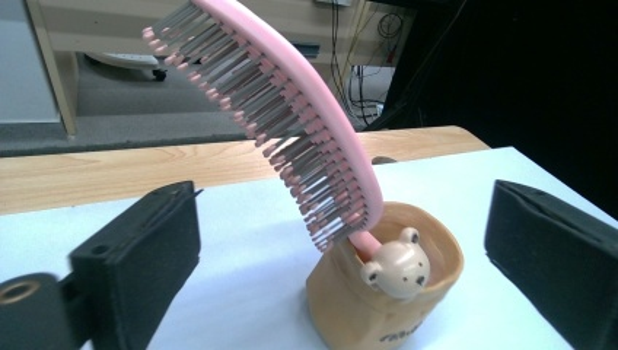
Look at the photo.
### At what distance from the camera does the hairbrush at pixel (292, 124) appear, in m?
Roughly 0.108 m.

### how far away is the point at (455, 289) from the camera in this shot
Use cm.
26.9 cm, roughly.

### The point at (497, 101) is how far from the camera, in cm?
Close to 134.2 cm.

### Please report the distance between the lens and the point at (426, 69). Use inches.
I'd say 51.8 in.

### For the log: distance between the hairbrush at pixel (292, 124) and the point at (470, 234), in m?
Somewhere around 0.294 m.

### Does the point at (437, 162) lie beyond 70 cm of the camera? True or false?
false

